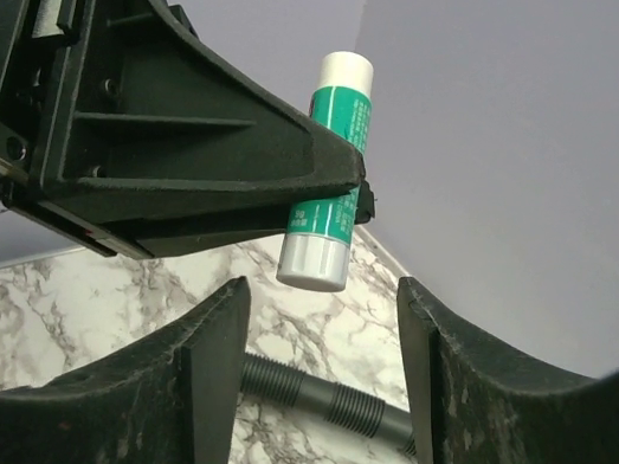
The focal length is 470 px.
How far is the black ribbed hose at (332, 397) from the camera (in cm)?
50.7
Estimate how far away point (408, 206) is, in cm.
77.1
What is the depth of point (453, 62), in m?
0.64
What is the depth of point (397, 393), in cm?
61.0
